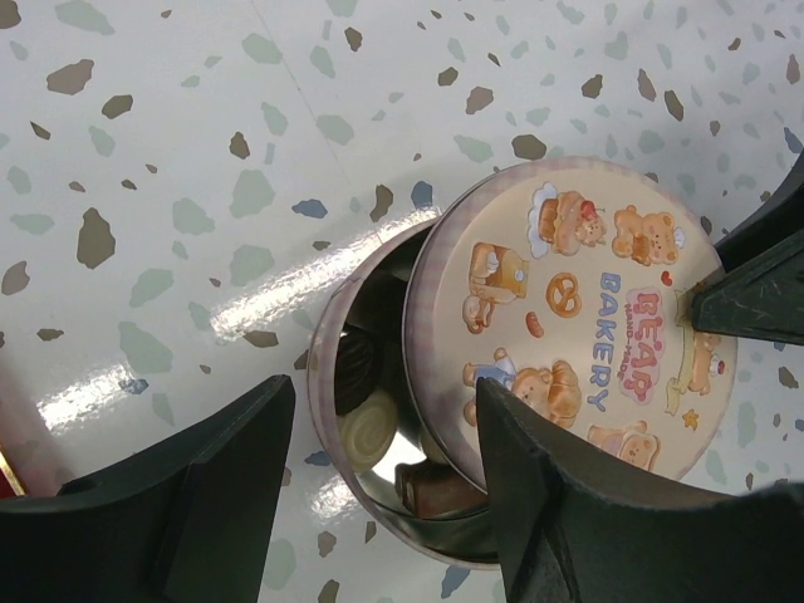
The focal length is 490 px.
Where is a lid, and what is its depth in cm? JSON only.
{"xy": [554, 277], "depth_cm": 17.3}
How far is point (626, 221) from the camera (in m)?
0.179
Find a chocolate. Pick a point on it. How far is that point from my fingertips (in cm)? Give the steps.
Where the fingertips would meet: at (382, 386), depth ≈ 14.8 cm
Chocolate: at (431, 489), depth ≈ 20.2 cm
Ahead = object depth - fingertip depth = 20.2 - 14.8 = 5.4 cm
Right of the fingertips ≈ 1.7 cm
Down from the fingertips ≈ 5.1 cm
Straight-line distance = sqrt(ahead^2 + right^2 + down^2) = sqrt(5.4^2 + 1.7^2 + 5.1^2) = 7.6 cm
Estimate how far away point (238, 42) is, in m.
0.228
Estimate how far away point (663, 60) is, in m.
0.306
